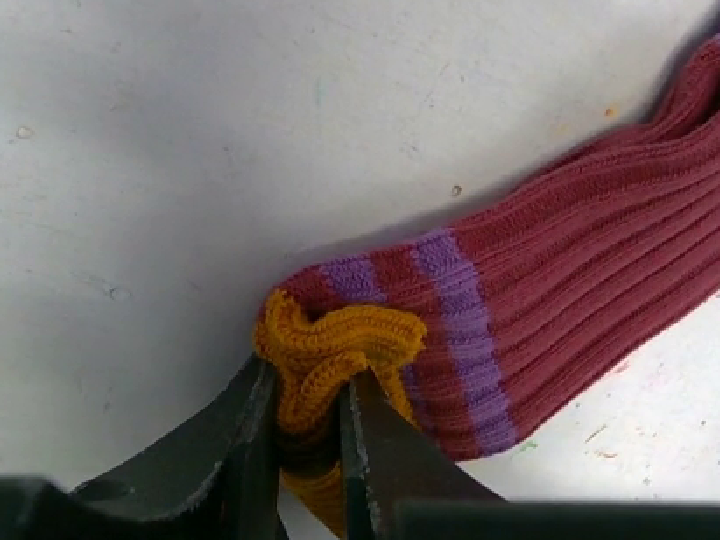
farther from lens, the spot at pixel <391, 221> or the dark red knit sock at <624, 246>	The dark red knit sock at <624, 246>
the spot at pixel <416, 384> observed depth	0.164 metres
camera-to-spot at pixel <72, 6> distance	0.103 metres
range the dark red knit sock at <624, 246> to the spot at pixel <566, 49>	0.053 metres
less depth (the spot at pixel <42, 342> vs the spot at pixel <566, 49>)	The spot at pixel <42, 342>
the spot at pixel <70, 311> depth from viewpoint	0.126 metres
